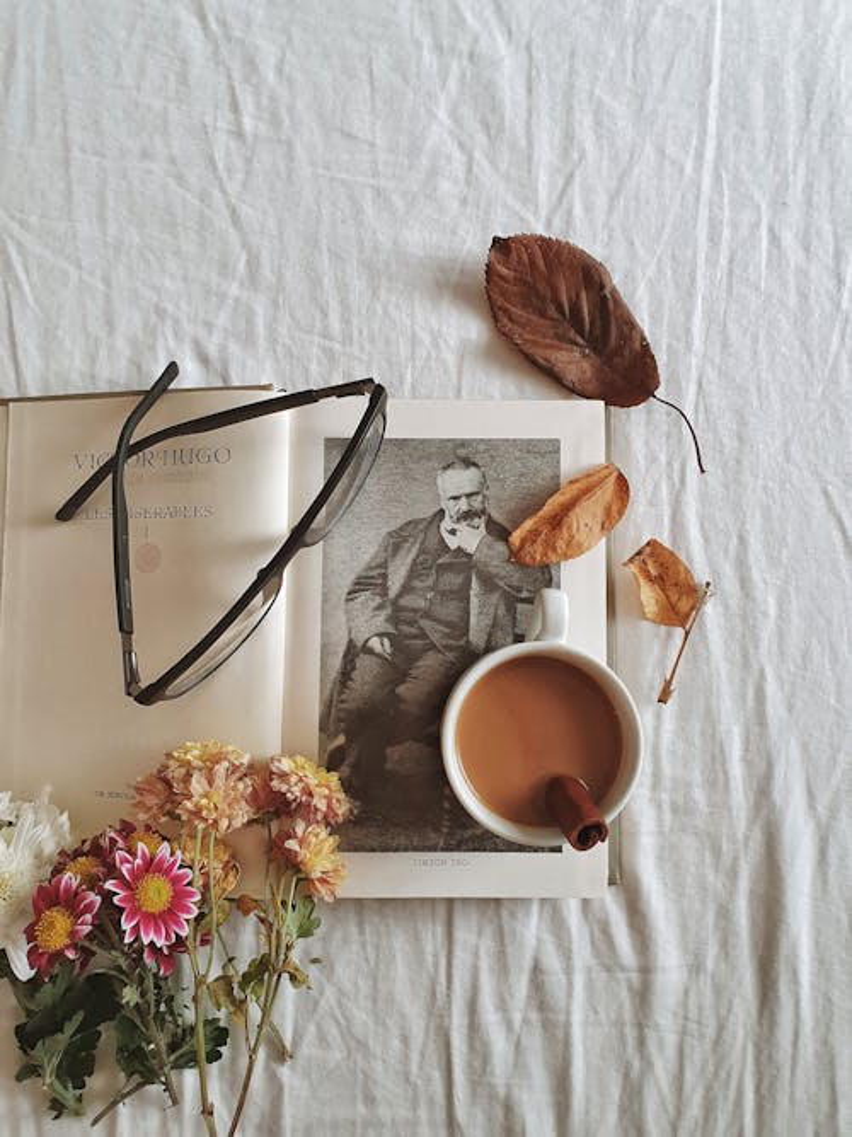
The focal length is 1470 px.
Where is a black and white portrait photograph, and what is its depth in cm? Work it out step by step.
Position in the image: (420, 623)
Endpoints: (372, 848), (464, 438)
Apparent size = √((464 - 372)² + (848 - 438)²) = 420 px
Physical size ≈ 16.1 cm
Distance = focal length · physical size / apparent size = 1470 · 16.1 / 420 = 56.4 cm
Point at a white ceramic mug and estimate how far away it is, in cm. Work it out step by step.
Position in the image: (547, 646)
Endpoints: (520, 844), (564, 595)
Apparent size = √((564 - 520)² + (844 - 595)²) = 253 px
Physical size ≈ 9.1 cm
Distance = focal length · physical size / apparent size = 1470 · 9.1 / 253 = 52.9 cm
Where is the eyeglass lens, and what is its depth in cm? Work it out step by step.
Position in the image: (348, 484)
Endpoints: (312, 544), (384, 420)
Apparent size = √((384 - 312)² + (544 - 420)²) = 143 px
Physical size ≈ 5.5 cm
Distance = focal length · physical size / apparent size = 1470 · 5.5 / 143 = 56.5 cm
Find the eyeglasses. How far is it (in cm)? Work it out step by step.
Position in the image: (275, 568)
Endpoints: (125, 691), (360, 380)
Apparent size = √((360 - 125)² + (691 - 380)²) = 390 px
Physical size ≈ 14.4 cm
Distance = focal length · physical size / apparent size = 1470 · 14.4 / 390 = 54.3 cm
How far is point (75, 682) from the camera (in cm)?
56.0
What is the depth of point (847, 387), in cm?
57.8
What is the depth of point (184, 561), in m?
0.561
